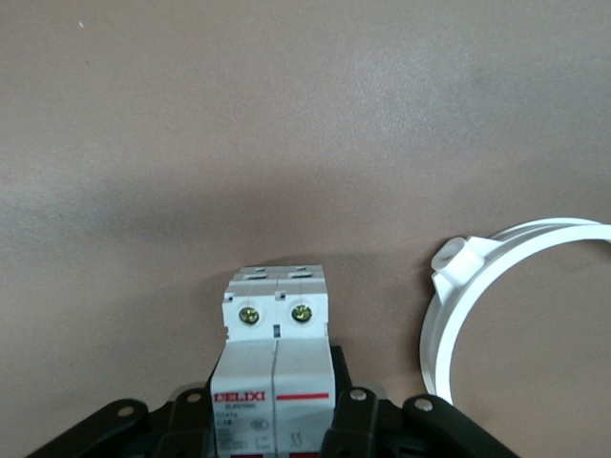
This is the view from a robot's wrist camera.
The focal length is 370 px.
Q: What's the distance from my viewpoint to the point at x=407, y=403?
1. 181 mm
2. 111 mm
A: 2.
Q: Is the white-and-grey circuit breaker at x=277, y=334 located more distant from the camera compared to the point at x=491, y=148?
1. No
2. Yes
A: 1.
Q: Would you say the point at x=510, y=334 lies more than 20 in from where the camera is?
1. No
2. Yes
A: 1.
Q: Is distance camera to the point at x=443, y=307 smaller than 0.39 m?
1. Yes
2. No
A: 1.
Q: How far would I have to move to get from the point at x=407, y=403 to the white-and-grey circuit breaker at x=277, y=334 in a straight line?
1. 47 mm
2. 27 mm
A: 1.
